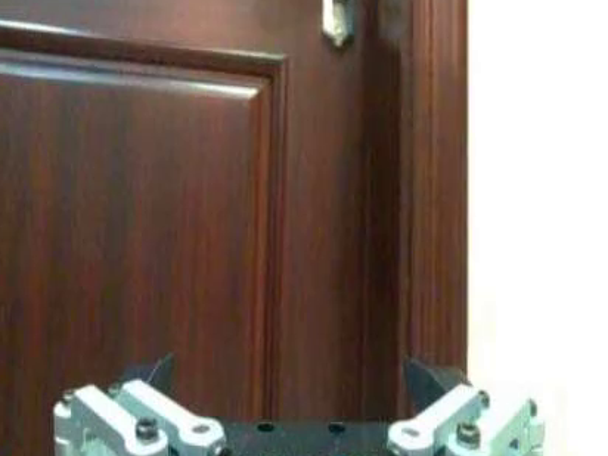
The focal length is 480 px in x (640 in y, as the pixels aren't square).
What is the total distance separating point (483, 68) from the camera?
59.7 centimetres

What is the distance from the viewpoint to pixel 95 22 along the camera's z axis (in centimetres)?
56.9

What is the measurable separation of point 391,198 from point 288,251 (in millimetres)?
140

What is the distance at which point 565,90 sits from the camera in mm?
626

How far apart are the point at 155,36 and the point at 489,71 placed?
413 mm

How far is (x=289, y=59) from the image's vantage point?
63.4cm

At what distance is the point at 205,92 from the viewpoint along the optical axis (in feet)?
1.98

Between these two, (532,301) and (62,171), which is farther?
(532,301)

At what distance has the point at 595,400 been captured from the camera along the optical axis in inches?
24.39

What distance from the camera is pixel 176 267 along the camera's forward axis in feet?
1.93

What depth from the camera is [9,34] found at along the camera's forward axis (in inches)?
21.30

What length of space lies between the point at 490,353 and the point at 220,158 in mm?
370

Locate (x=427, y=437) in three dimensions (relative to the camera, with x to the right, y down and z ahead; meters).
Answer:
(0.034, 0.043, 0.137)

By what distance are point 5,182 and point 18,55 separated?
4.54 inches

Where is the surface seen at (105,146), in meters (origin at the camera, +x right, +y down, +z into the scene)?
(-0.243, -0.075, 0.569)

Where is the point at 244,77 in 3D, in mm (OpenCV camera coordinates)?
(-78, -147, 618)

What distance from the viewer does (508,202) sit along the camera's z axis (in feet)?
1.97

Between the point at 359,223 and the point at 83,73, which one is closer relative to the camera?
the point at 83,73

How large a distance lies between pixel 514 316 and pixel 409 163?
19.0 centimetres

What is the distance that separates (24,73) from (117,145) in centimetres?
12.6
